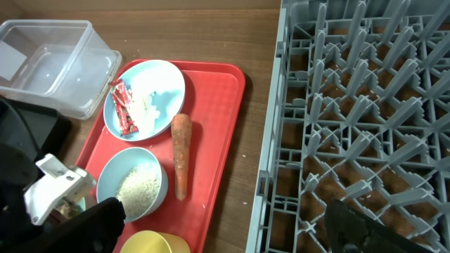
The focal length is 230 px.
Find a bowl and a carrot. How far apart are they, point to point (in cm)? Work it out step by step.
Bowl: at (133, 157), depth ≈ 39.3 cm
Carrot: at (181, 123), depth ≈ 39.0 cm
Gap in the image plane ≈ 10.1 cm
Depth gap = 39.3 - 39.0 = 0.3 cm
Total distance = sqrt(gap in the image plane^2 + depth gap^2) = sqrt(10.1^2 + 0.3^2) = 10.1 cm
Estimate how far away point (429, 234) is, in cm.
26.4
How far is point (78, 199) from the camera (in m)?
0.31
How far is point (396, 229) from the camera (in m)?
0.29
